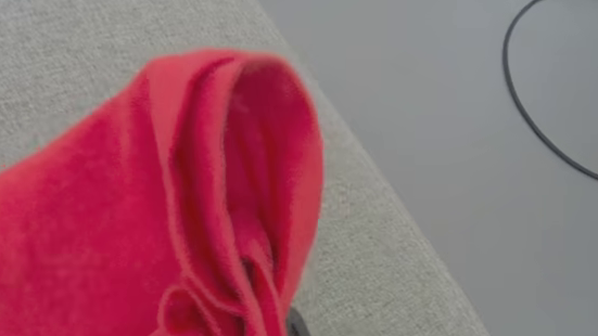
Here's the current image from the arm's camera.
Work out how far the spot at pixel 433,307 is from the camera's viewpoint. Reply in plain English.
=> Its depth is about 22.0 cm.
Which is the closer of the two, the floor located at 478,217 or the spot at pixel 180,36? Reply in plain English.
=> It's the spot at pixel 180,36.
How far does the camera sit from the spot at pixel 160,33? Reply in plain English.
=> Close to 26.5 cm.
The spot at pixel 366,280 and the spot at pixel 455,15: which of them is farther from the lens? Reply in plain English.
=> The spot at pixel 455,15 sits farther back.
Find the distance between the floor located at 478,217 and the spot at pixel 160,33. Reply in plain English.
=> About 46.1 cm, straight-line.
